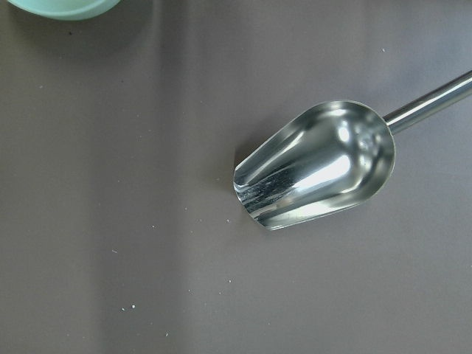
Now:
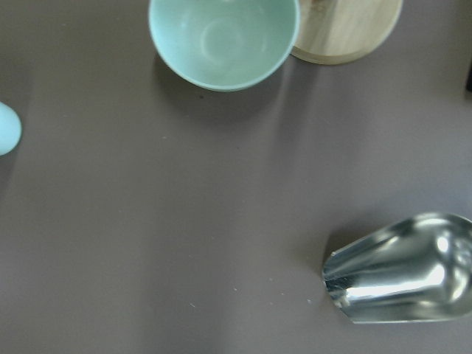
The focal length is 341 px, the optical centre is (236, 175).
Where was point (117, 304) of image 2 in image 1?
[39, 268]
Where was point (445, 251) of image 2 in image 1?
[346, 140]
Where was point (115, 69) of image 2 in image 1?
out of view
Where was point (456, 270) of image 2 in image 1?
[361, 155]
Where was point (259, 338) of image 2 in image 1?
[189, 267]
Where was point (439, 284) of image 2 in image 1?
[347, 172]
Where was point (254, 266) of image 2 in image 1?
[167, 199]
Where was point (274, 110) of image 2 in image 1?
[151, 31]
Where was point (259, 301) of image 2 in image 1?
[180, 232]
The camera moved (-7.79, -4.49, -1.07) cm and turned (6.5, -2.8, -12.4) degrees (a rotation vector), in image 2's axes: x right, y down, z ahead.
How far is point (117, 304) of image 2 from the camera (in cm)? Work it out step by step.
In image 1: (39, 268)
Lens distortion: small
Without the rotation = (39, 268) rotated by (-6.5, 2.8, 12.4) degrees = (36, 264)
Parallax in x = 36 − 117 = -81 px
Pixels from centre = 36 − 236 = -200 px
Depth = (focal length × move right − pixels from centre × move ahead) / parallax = (341 × (-7.79) − (-200) × (-1.07)) / (-81) = (-2656.39 − 214) / (-81) = -2870.39 / (-81) = 35.4 cm
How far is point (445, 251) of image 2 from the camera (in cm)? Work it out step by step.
In image 1: (346, 140)
Lens distortion: small
Without the rotation = (346, 140) rotated by (-6.5, 2.8, 12.4) degrees = (365, 205)
Parallax in x = 365 − 445 = -80 px
Pixels from centre = 365 − 236 = 129 px
Depth = (focal length × move right − pixels from centre × move ahead) / parallax = (341 × (-7.79) − 129 × (-1.07)) / (-80) = (-2656.39 − (-138.03)) / (-80) = -2518.36 / (-80) = 31.5 cm
